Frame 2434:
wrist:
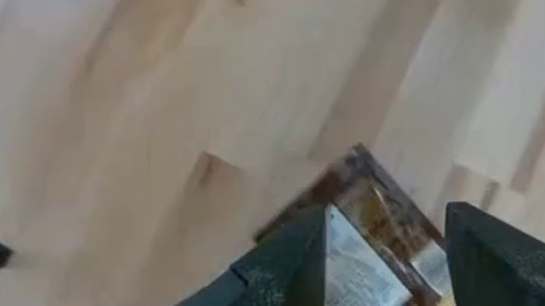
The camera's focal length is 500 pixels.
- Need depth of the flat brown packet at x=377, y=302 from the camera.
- 248 mm
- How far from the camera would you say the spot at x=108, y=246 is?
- 291 mm
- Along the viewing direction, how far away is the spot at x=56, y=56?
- 318 mm
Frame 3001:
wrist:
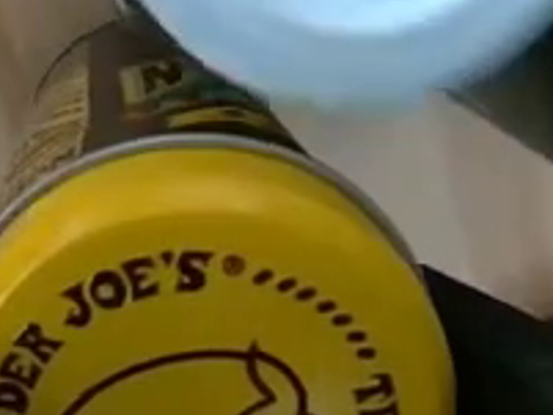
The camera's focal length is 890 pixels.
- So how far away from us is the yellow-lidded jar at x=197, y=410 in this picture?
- 79 mm
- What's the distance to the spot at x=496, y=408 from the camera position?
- 84 mm
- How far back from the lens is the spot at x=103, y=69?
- 127 mm
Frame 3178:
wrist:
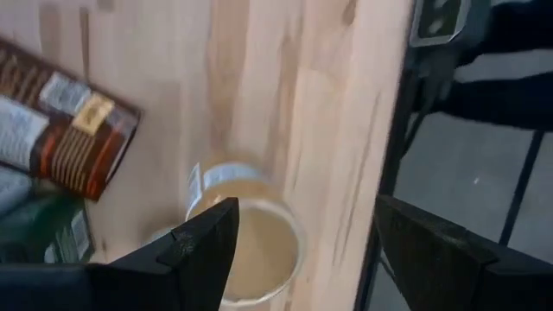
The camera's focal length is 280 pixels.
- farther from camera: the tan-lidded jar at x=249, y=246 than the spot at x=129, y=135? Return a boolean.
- false
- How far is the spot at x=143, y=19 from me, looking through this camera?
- 190 mm
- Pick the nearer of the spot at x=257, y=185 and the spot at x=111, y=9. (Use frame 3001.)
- the spot at x=257, y=185
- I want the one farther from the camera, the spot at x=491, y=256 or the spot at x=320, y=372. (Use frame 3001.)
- the spot at x=491, y=256
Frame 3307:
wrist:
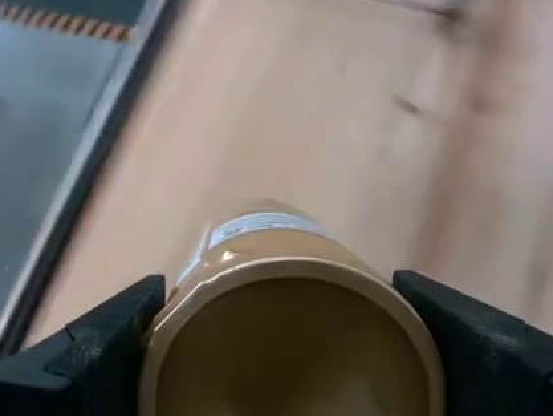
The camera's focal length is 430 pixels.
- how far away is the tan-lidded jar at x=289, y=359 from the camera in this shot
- 81 mm
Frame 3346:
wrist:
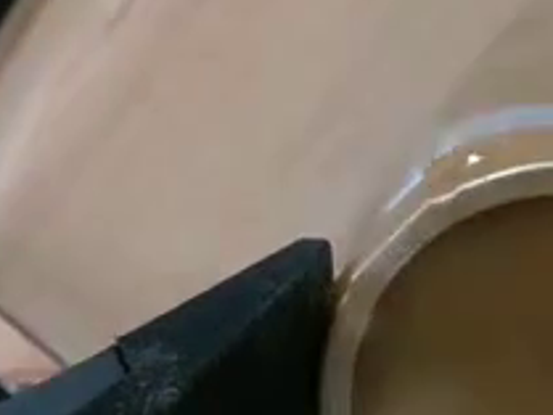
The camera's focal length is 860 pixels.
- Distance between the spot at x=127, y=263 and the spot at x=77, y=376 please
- 159 mm
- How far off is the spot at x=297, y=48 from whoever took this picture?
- 208 mm
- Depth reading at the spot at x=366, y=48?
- 203 mm
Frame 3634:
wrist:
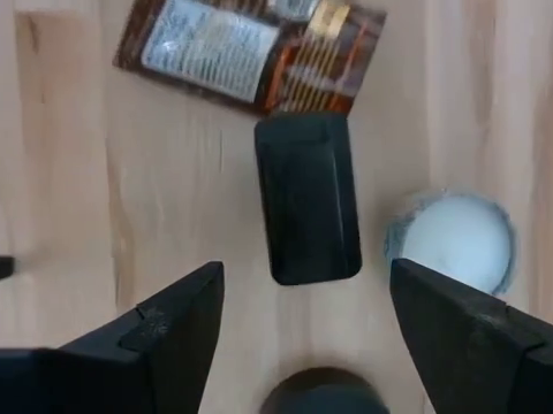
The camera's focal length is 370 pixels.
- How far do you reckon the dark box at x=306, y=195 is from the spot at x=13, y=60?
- 179 mm
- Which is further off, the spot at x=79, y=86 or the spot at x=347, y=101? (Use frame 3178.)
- the spot at x=347, y=101
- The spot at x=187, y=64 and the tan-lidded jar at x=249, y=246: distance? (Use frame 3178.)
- 142 mm
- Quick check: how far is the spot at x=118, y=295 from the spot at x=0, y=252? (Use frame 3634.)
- 67 mm
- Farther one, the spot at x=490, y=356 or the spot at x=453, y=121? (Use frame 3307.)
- the spot at x=453, y=121
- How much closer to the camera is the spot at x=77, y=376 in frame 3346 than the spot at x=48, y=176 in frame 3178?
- 113 mm
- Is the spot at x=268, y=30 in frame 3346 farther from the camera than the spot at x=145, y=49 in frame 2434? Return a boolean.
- false
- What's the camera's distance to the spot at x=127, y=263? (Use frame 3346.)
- 233 mm
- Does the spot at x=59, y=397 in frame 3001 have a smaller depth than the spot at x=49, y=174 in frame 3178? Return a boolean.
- true
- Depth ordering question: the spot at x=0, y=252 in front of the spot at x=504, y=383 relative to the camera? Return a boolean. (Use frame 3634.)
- false
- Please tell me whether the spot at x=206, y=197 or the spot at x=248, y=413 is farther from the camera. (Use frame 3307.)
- the spot at x=206, y=197
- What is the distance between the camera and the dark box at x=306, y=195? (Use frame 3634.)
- 120 mm
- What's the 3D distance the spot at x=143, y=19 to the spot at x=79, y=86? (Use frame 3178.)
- 62 mm
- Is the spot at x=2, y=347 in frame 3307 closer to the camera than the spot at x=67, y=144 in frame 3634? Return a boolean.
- false
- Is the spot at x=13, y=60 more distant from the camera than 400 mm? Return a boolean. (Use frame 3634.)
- false
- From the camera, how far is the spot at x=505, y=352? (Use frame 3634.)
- 60 mm
